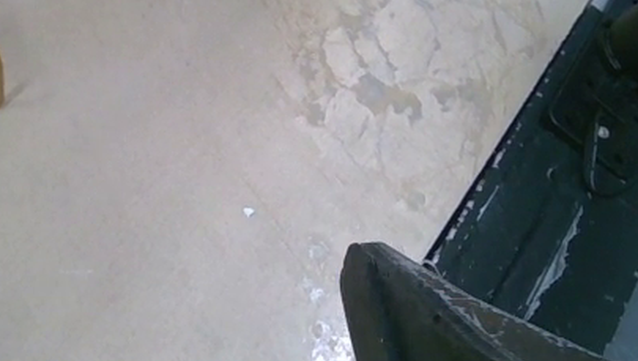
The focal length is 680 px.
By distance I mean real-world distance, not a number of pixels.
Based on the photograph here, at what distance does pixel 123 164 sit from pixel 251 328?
0.113 m

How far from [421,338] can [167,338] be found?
9.98 inches

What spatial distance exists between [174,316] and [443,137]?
0.213 m

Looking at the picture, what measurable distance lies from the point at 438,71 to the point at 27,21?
27.2 centimetres

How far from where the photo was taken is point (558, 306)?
0.435 meters

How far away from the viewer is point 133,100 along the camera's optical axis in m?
0.384

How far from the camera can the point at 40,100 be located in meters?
0.361

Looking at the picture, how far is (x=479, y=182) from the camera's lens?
45.6 centimetres

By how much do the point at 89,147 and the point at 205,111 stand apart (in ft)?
0.243

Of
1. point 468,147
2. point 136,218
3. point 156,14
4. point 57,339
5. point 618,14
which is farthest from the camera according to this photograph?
point 618,14

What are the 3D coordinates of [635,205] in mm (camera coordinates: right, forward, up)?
(203, 487, -15)

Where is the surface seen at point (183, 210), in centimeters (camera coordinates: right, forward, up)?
(-7.6, 37.3, -1.7)

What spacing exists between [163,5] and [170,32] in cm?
2.0

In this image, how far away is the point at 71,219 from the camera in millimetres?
346

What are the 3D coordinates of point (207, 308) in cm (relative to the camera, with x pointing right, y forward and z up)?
(-6.0, 35.9, -6.8)

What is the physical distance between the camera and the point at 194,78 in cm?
40.5

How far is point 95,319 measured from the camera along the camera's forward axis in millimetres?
334

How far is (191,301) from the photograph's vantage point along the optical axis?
356 millimetres

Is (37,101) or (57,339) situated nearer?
(57,339)

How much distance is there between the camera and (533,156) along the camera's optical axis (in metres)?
0.476

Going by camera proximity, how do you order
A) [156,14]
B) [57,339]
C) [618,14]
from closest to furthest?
[57,339] → [156,14] → [618,14]

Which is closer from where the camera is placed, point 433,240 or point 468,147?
point 433,240
